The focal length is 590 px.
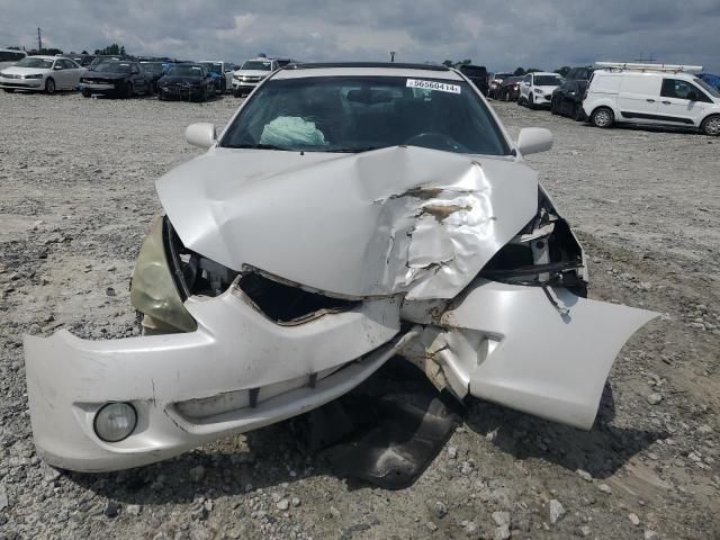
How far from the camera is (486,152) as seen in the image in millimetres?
3459

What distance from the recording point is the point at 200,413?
213cm

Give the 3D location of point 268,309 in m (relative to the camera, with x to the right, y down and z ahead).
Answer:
(-0.38, 0.17, 2.46)

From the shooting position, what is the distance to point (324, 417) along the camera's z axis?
8.64 feet

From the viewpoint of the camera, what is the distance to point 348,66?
424cm

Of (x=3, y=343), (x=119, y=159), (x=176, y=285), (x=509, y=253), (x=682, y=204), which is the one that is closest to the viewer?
(x=176, y=285)

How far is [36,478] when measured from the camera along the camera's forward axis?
240 cm

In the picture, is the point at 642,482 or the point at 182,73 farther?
the point at 182,73

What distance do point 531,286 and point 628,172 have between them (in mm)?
9387

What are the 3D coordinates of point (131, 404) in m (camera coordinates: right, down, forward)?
(-0.79, 0.46, 2.05)

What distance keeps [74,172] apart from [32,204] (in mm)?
2040

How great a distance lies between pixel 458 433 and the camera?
2.79 meters

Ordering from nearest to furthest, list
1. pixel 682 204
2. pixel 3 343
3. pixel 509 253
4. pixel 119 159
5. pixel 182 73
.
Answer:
pixel 509 253 < pixel 3 343 < pixel 682 204 < pixel 119 159 < pixel 182 73

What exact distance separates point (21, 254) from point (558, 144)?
1217cm

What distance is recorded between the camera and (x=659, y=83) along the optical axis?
55.5 feet

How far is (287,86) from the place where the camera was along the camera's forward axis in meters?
4.00

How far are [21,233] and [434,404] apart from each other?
4324 mm

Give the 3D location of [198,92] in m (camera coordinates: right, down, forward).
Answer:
(-6.18, -6.79, 22.75)

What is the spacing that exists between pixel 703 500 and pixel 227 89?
97.0ft

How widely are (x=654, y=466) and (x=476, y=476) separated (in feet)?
2.78

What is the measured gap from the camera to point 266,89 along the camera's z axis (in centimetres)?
402

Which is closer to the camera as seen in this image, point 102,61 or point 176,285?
point 176,285

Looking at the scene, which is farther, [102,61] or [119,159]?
[102,61]
